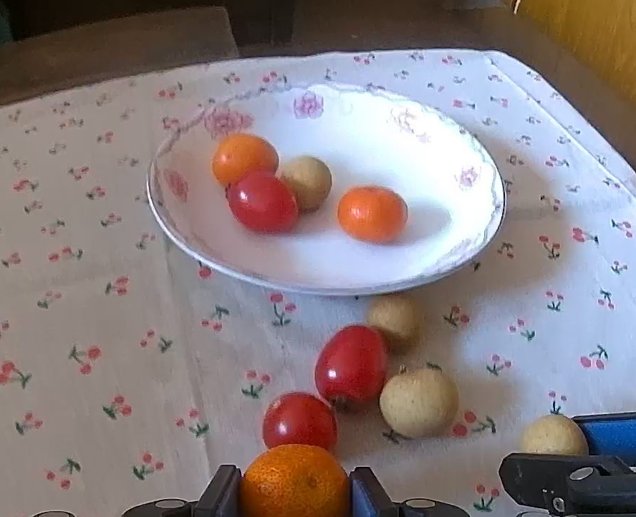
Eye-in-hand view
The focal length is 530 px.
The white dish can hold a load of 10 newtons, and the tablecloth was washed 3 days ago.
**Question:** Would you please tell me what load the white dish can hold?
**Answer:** 10 newtons

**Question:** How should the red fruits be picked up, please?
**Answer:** Gently, without squeezing them

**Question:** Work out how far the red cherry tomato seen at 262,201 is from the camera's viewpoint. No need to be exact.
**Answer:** 0.27 metres

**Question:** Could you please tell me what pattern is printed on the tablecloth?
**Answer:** Small red cherries with green leaves

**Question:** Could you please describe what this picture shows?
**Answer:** A gripper holds a small orange citrus fruit over a table with a patterned cloth, where more small orange, red and tan fruits lie in and around a white floral dish.

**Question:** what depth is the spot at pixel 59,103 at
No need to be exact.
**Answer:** 0.40 metres

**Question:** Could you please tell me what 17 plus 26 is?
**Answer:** 43

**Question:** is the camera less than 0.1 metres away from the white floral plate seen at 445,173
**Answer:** Nope

